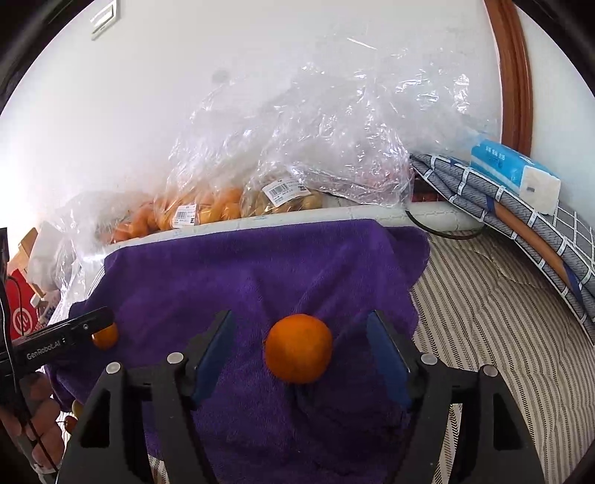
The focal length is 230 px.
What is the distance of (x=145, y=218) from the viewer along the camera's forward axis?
1.127 ft

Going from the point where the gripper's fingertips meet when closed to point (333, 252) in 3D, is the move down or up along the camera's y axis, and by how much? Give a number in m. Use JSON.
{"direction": "up", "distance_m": 0.038}

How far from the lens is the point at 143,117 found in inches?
11.54

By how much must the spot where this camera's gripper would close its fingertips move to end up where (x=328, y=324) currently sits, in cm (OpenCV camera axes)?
(1.8, 1.5, 3.1)

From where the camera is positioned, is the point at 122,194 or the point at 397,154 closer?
the point at 397,154

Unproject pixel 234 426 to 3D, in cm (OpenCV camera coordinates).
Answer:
(-4.3, 11.2, 11.2)

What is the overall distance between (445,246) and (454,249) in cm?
1.2

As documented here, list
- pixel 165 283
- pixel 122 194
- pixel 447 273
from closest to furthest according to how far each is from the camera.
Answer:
pixel 447 273 < pixel 165 283 < pixel 122 194

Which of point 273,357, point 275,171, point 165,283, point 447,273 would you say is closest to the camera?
point 273,357

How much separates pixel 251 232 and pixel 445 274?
0.638ft

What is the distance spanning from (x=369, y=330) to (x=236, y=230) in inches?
6.77

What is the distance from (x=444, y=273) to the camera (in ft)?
0.611

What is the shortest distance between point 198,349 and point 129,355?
0.160 meters

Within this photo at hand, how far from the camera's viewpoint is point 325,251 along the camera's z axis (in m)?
0.209

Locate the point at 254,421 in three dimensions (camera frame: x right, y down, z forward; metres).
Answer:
(-0.030, 0.106, 0.114)

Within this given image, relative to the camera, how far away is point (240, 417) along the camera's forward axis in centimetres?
11.7

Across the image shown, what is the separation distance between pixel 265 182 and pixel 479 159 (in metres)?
0.335

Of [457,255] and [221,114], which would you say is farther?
[221,114]

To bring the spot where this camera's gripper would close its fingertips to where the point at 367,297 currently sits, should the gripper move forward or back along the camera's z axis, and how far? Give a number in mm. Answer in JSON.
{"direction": "forward", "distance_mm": 43}

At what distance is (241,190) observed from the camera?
0.318 meters

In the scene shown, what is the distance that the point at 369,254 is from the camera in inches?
7.38

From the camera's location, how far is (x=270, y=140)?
29.6cm

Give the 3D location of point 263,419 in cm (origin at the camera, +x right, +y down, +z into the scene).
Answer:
(-2.4, 10.4, 11.5)

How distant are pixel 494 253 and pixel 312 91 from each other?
0.973 ft

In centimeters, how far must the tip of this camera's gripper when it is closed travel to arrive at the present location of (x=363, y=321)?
5.3

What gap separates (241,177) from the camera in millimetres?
323

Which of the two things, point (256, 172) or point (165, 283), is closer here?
point (165, 283)
